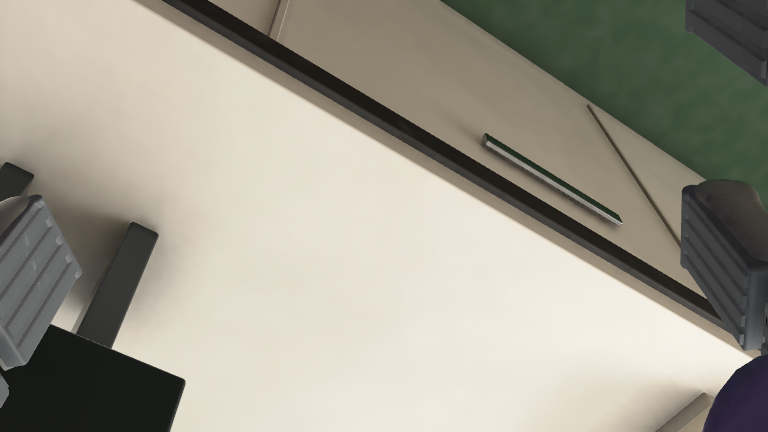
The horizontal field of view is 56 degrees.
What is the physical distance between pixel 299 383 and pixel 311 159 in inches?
6.91

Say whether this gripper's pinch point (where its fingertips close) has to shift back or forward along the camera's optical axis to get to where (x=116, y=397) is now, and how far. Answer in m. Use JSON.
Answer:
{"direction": "forward", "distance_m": 0.097}

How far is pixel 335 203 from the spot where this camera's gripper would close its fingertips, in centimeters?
27.5

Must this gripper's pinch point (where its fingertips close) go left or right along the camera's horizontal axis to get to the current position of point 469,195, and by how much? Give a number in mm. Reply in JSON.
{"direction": "right", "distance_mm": 55}

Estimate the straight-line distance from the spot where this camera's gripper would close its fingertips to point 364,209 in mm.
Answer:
277

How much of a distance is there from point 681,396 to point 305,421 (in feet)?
0.89

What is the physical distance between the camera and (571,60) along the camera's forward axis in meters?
1.35

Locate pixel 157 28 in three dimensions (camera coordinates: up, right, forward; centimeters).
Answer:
(9.5, -11.4, 36.3)

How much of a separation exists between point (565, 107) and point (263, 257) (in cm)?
88.6

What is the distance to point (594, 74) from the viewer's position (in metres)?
1.37

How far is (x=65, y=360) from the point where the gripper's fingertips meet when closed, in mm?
152

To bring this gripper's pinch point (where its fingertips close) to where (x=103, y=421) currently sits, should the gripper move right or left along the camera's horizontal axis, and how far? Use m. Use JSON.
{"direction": "left", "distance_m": 0.088}

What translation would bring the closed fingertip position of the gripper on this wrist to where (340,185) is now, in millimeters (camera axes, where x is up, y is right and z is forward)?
(9, -21, 268)

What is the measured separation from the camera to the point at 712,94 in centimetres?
140.0

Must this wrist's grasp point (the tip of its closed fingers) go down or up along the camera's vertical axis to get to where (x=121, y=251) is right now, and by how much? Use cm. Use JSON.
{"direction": "down", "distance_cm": 2.8}

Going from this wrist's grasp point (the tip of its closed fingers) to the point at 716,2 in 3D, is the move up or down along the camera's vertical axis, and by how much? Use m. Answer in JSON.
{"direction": "up", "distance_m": 0.026}

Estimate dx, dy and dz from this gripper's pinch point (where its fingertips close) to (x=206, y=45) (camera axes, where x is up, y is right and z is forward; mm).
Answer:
(79, -86, 222)

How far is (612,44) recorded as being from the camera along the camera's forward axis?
52.76 inches

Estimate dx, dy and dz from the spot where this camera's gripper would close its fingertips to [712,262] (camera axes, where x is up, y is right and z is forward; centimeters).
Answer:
(-1.8, 6.8, -0.7)

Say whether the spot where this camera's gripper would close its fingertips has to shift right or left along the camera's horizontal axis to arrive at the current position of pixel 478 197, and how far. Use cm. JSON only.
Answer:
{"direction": "right", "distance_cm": 6.1}
